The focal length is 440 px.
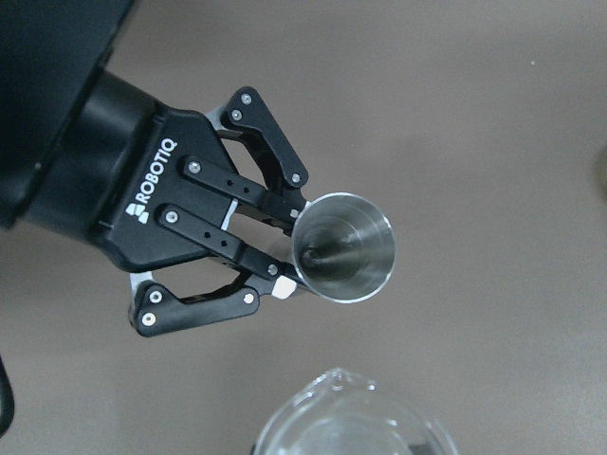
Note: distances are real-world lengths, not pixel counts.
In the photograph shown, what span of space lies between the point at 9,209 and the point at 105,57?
0.062 meters

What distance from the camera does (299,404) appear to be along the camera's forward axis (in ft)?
1.124

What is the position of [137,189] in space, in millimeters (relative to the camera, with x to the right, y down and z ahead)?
(-72, -16, 189)

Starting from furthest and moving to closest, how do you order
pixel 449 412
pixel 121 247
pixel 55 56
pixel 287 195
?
pixel 449 412 > pixel 287 195 > pixel 121 247 > pixel 55 56

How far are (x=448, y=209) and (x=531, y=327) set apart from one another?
11.5cm

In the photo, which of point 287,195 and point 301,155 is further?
point 301,155

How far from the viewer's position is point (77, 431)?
34.7 cm

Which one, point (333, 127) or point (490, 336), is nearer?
point (490, 336)

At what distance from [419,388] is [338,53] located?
29.5cm

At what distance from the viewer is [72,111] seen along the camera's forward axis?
0.473 feet

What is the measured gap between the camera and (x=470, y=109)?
1.259ft

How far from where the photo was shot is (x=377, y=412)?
34.5 centimetres

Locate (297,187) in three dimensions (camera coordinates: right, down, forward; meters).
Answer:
(-0.004, -0.020, 0.225)

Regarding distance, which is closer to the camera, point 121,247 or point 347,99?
point 121,247

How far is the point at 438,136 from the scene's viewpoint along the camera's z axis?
14.97 inches

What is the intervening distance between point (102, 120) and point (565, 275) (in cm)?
35.7

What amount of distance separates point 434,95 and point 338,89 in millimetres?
85

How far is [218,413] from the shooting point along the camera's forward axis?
1.140ft

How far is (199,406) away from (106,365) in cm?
8.3

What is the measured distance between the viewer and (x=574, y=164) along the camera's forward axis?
37.3 centimetres

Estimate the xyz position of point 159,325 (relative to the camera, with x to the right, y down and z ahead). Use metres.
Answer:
(-0.064, 0.044, 0.193)

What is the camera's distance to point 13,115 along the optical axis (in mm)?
136

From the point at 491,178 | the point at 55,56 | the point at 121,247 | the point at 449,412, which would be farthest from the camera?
the point at 491,178
